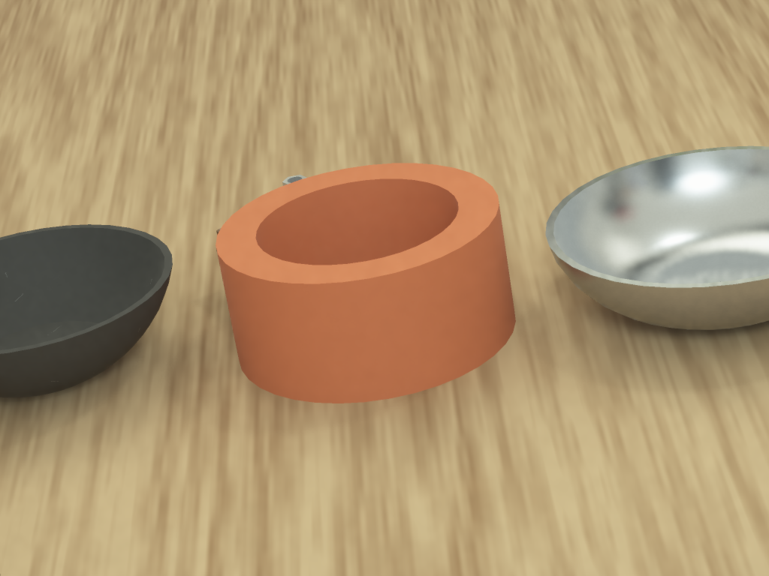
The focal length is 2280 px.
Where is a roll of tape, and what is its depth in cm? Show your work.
Position in the image: (373, 304)
Edges: (227, 303), (507, 263)
Span in the image = sqrt((507 - 227)^2 + (303 - 263)^2) = 283 px
True span ≈ 10.3 cm
Depth = focal length * true span / span in the image = 2280 * 10.3 / 283 = 83.0 cm
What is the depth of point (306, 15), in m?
1.231
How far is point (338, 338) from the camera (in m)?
0.807
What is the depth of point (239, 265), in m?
0.823
